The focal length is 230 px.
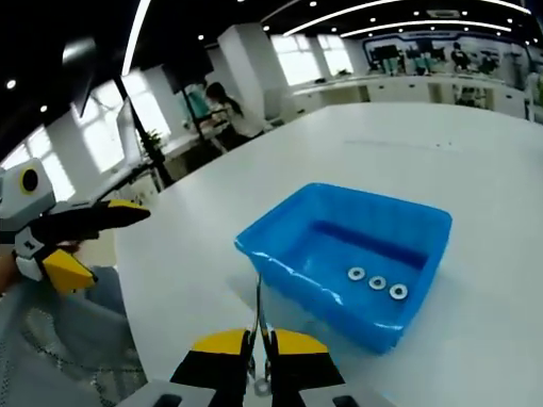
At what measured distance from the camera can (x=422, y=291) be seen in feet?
0.347

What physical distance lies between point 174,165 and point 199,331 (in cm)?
290.9

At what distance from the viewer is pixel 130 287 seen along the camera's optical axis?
0.921 ft

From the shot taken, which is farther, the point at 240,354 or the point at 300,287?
the point at 300,287

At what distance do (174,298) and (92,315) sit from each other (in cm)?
11.7

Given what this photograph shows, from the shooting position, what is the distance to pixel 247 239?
21.5 centimetres

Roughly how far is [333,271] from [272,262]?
68mm

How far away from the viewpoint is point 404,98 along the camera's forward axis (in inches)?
78.93

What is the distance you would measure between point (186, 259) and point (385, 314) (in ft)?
0.869

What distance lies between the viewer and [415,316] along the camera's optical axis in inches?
5.30

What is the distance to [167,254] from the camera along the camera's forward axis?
33.3 centimetres

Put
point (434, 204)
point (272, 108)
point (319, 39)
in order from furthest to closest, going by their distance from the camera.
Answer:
point (319, 39) → point (272, 108) → point (434, 204)

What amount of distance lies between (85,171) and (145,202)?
3.837 metres

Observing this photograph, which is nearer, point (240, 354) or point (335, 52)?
point (240, 354)

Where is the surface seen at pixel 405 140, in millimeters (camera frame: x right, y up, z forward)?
(305, 149, 435)

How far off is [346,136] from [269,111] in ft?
6.302

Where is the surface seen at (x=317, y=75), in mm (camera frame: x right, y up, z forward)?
(1230, 3328, 5061)

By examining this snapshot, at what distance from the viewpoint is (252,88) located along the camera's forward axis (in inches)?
150.04

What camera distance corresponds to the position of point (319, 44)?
15.876 feet

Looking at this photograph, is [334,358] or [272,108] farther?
[272,108]

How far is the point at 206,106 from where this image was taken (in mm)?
1705

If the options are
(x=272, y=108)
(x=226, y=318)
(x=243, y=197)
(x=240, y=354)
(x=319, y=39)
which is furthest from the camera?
(x=319, y=39)

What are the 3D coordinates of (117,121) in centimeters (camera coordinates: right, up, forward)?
(-67.6, 38.2, 78.7)
